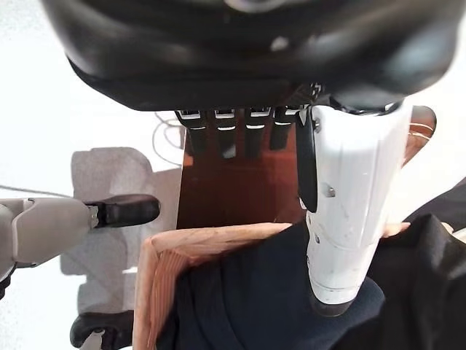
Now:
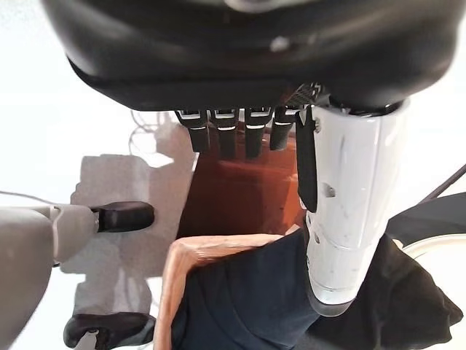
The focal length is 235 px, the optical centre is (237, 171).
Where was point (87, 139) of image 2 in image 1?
[85, 130]
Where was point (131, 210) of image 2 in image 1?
[134, 203]
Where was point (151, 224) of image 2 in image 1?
[156, 218]
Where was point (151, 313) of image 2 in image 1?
hidden
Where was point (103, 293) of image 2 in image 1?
[110, 291]
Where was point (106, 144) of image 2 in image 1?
[105, 135]
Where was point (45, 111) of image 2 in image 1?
[41, 102]
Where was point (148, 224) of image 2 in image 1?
[153, 218]
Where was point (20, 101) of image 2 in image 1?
[15, 93]
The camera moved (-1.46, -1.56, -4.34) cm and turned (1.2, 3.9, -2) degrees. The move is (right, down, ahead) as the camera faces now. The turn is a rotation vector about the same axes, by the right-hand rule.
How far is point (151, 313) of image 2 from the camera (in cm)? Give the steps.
Match in image 1: hidden, so can't triangulate
Estimated depth: about 52.6 cm
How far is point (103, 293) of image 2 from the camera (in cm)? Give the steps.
Match in image 1: (110, 291)
Lens distortion: small
Corrected for the turn = (110, 291) rotated by (-1.2, -3.9, 2) degrees = (82, 297)
Shift in x = 82 - 103 = -21 px
Pixels from centre = 82 - 237 = -155 px
Depth = (focal length * move right - pixels from centre * move ahead) / shift = (235 * (-1.46) - (-155) * (-4.34)) / (-21) = (-343.1 - 672.7) / (-21) = -1015.8 / (-21) = 48.4 cm
